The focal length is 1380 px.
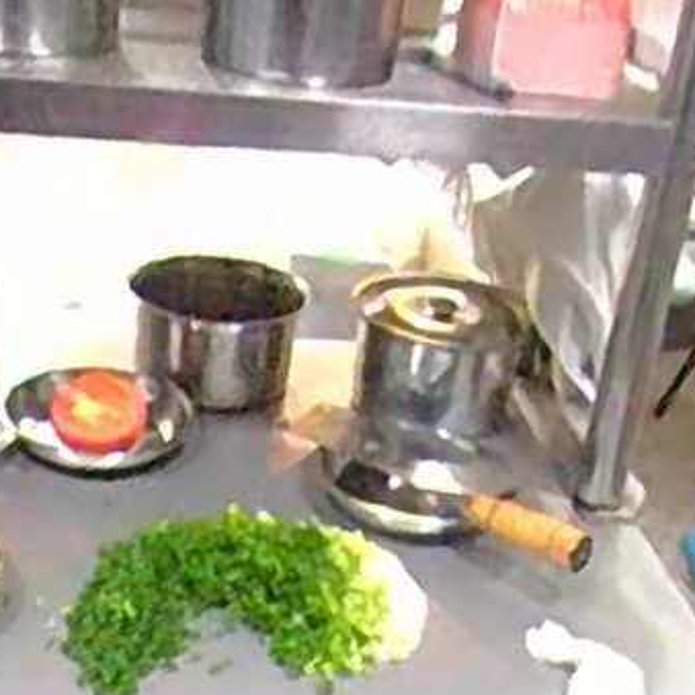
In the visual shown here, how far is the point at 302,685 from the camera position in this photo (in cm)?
81.3

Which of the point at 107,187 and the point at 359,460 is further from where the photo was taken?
the point at 107,187

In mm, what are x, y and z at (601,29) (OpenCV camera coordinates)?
(177, -220, 988)

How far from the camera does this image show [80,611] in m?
0.82

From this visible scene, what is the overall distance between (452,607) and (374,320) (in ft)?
1.01

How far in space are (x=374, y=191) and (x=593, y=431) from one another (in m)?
0.64

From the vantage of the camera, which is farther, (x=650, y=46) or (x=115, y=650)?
(x=650, y=46)

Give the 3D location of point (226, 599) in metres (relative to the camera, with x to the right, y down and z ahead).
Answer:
(-0.076, 0.158, 0.856)

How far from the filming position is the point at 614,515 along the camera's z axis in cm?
103.6

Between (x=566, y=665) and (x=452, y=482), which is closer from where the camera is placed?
(x=566, y=665)

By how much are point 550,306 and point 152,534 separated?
395 millimetres

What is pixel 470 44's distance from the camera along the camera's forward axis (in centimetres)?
98.7

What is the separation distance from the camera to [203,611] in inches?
33.38

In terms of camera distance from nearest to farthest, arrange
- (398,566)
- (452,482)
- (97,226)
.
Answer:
(398,566) → (452,482) → (97,226)

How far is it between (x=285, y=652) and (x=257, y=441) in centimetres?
26.7

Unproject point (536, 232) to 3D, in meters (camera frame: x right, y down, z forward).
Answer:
(0.154, -0.093, 1.143)

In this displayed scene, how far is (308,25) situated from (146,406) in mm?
307

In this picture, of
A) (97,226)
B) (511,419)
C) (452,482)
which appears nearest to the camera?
(452,482)

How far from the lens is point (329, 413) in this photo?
110.1cm

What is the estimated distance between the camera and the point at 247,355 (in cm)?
114.1

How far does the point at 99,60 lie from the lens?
97.8 centimetres

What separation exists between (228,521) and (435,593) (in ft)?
0.49

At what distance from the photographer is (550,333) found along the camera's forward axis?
1131mm
